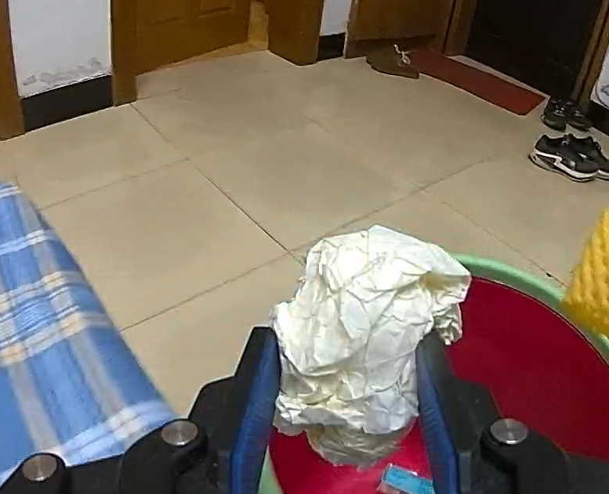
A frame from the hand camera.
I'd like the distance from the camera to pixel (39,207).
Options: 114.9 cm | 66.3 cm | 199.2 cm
114.9 cm
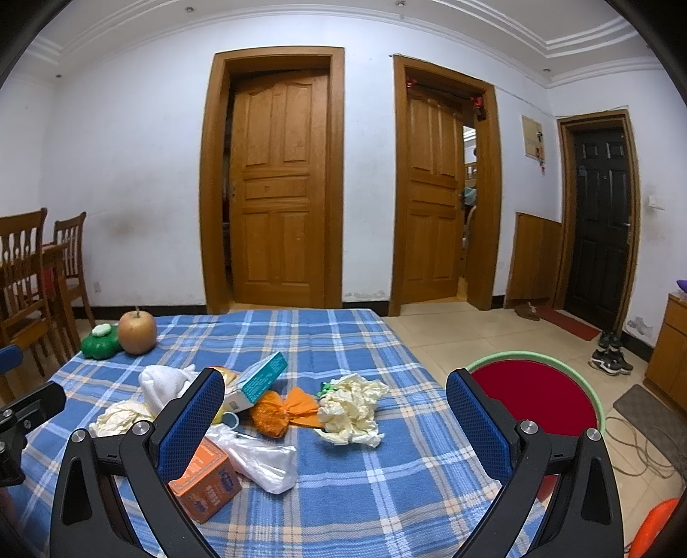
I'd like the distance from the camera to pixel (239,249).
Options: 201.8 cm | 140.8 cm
201.8 cm
